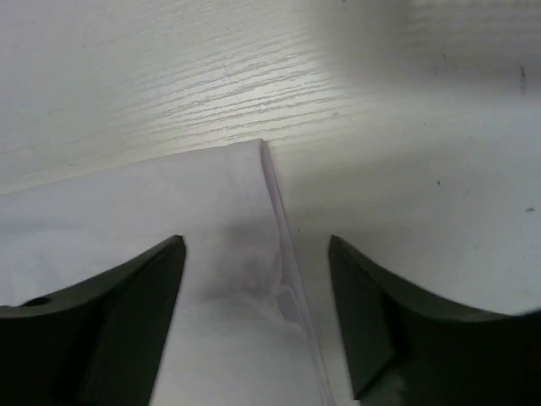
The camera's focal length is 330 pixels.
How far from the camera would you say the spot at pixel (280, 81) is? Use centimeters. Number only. 18.0
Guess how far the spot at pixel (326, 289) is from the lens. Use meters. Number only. 0.199
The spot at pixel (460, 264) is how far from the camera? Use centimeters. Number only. 18.8
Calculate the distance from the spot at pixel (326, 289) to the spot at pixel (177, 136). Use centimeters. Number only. 12.6
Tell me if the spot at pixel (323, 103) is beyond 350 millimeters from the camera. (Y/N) N
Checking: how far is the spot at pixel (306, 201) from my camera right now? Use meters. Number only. 0.190
